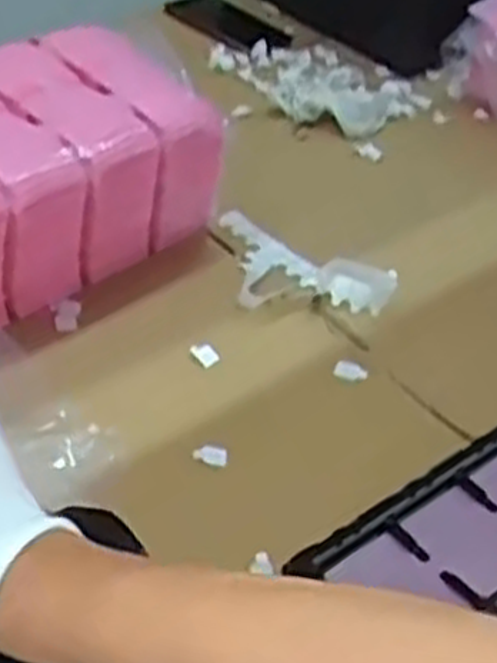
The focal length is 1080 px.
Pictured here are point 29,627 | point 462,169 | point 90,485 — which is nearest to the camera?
point 29,627

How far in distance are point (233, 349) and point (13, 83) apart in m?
0.289

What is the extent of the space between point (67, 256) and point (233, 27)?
43.0 centimetres

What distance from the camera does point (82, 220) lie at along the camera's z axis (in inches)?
35.07

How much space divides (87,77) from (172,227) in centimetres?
14.6

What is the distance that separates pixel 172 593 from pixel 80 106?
0.609m

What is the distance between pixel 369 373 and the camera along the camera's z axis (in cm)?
91.9

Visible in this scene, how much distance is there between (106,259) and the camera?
943mm

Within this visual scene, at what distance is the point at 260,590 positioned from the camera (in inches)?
14.17

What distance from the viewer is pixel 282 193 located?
3.785 feet

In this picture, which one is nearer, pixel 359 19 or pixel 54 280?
pixel 54 280

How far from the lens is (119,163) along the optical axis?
88.4 cm

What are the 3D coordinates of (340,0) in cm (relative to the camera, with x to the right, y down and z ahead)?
(9.8, -35.2, 119.6)

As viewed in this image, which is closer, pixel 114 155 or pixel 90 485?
pixel 90 485

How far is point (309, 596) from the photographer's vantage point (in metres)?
0.351

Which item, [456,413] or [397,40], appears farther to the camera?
[397,40]

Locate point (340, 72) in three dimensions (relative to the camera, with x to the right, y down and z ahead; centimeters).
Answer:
(9.6, -27.0, 116.5)

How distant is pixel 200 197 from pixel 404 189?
253mm

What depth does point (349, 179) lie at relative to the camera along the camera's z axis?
3.709 ft

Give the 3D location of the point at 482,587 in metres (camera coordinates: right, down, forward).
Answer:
(0.169, 0.186, 0.775)

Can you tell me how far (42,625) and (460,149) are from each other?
0.839 meters

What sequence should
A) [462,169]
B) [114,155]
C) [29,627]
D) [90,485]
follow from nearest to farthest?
1. [29,627]
2. [90,485]
3. [114,155]
4. [462,169]

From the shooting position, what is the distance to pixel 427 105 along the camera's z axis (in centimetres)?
115.8
